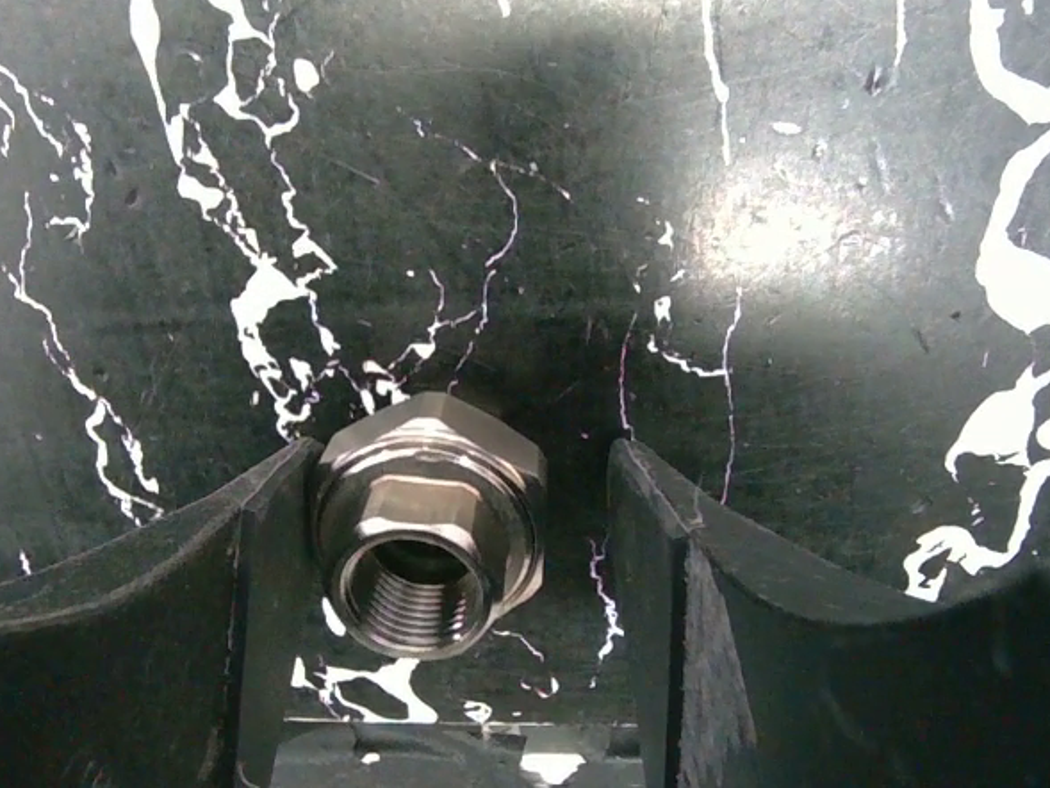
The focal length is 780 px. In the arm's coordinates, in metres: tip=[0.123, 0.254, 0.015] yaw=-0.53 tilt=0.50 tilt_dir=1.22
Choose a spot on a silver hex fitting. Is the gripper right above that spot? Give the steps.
Silver hex fitting: at (426, 507)
Spot straight below the gripper: (463, 459)
Offset right in the picture ≈ -0.002 m
Offset up in the picture ≈ 0.009 m (measured parallel to the ground, though from here the point appears below the landing spot)
Picture right, in the arm's axes = (cos(yaw), sin(yaw)) = (cos(-0.53), sin(-0.53)) = (0.863, -0.506)
Picture up, in the arm's axes = (-sin(yaw), cos(yaw)) = (0.506, 0.863)
Move = offset right * picture right + offset up * picture up = -0.002 * (0.863, -0.506) + 0.009 * (0.506, 0.863) = (0.003, 0.009) m
Goal = tip + move = (0.123, 0.254) + (0.003, 0.009) = (0.126, 0.263) m
Distance to move = sqrt(0.003^2 + 0.009^2) = 0.009 m
Lined up (within 0.02 m)? 0.009 < 0.02, so yes
